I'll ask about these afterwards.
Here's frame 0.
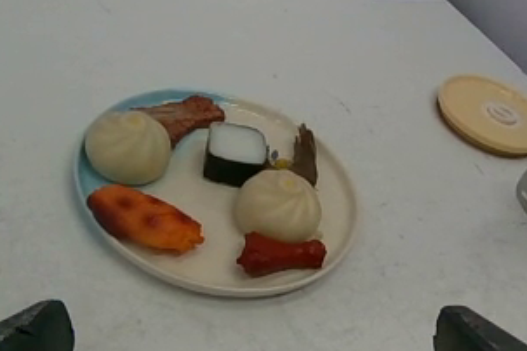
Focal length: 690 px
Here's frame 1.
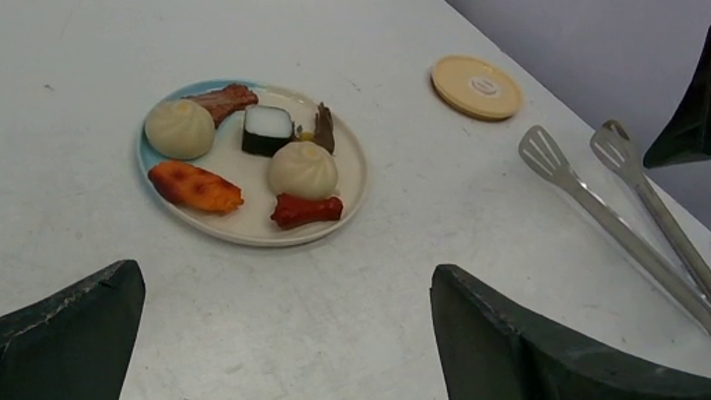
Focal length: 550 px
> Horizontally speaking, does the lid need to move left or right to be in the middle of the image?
left
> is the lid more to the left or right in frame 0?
right
